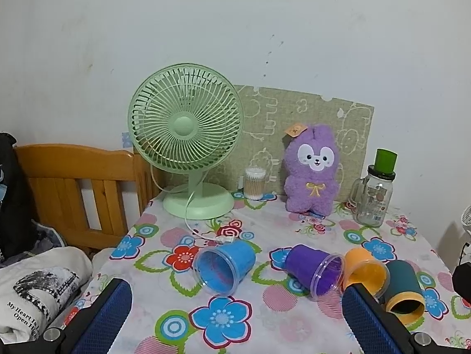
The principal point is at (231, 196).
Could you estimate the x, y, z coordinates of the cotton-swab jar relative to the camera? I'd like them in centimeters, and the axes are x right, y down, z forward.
4.9, -6.1, 65.5

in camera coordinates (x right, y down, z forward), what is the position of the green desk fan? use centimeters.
-8.5, -12.5, 44.1

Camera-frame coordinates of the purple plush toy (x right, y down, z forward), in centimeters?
17.9, -8.5, 57.8

